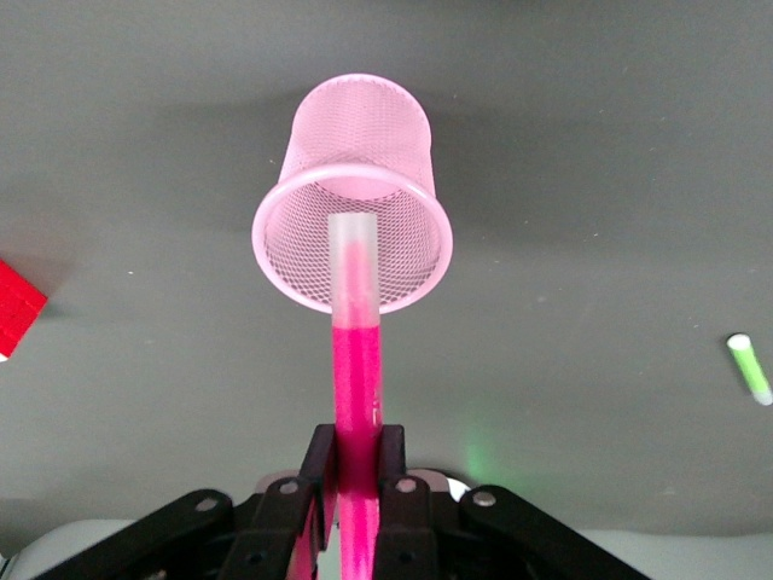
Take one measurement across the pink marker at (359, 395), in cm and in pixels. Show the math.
Actual size ~ 1.5 cm
Opposite edges: (335, 397), (382, 395)
Size in pixels = sqrt((382 - 335)**2 + (397 - 395)**2) = 47 px
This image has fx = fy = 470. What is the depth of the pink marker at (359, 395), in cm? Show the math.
Depth = focal length * actual size / size in pixels = 470 * 1.5 / 47 = 15.0 cm
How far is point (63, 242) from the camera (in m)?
0.33
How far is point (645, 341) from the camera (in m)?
0.42
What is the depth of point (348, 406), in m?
0.14
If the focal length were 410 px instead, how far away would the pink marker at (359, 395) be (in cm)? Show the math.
Depth = focal length * actual size / size in pixels = 410 * 1.5 / 47 = 13.1 cm
